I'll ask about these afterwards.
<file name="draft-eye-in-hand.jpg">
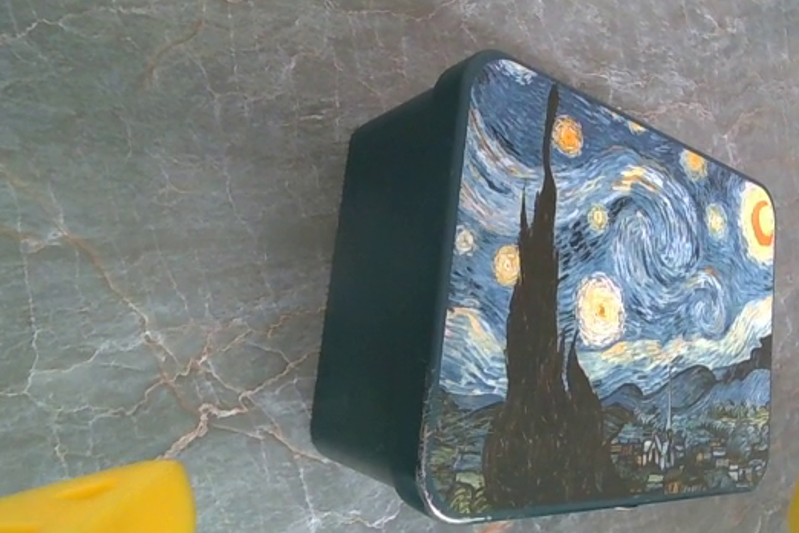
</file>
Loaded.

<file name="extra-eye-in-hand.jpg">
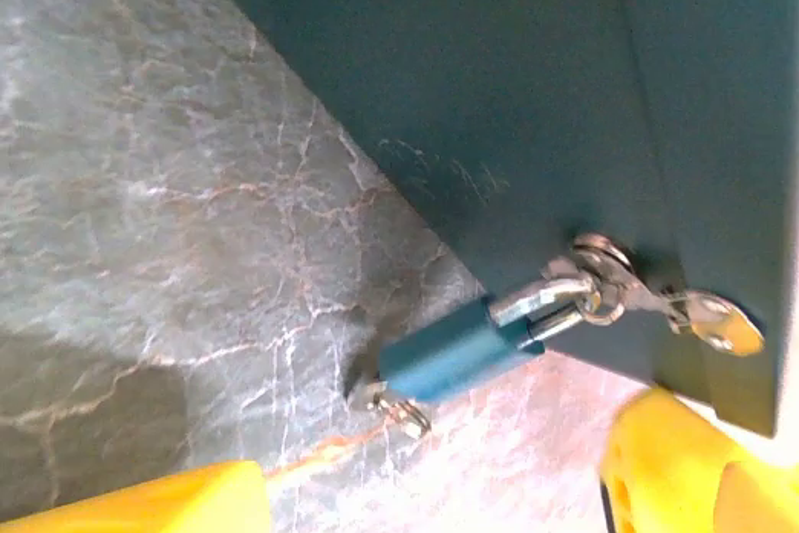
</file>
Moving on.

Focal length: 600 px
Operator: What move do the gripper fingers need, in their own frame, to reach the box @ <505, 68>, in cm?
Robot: Right by 0.1 cm; up by 6.3 cm; forward by 0.2 cm
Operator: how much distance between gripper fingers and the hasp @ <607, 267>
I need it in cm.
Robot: 4.0 cm
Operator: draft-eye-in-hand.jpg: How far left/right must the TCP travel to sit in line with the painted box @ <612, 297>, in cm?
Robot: Right by 3.9 cm
